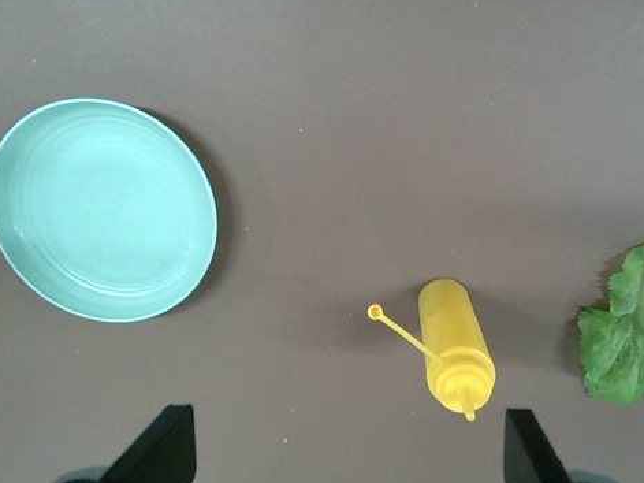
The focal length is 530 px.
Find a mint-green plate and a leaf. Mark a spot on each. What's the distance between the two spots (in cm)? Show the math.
Mint-green plate: pixel (101, 204), depth: about 47.4 cm
Leaf: pixel (639, 348), depth: about 49.9 cm
Offset across the image: about 51.4 cm
Depth offset = 49.9 - 47.4 = 2.5 cm
Distance = sqrt(offset across the image^2 + depth offset^2) = sqrt(51.4^2 + 2.5^2) = 51.5 cm
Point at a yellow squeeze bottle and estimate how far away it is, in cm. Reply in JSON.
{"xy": [460, 368], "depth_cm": 35.2}
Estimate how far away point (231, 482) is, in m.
0.56
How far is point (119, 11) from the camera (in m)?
0.44
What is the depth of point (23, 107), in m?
0.46
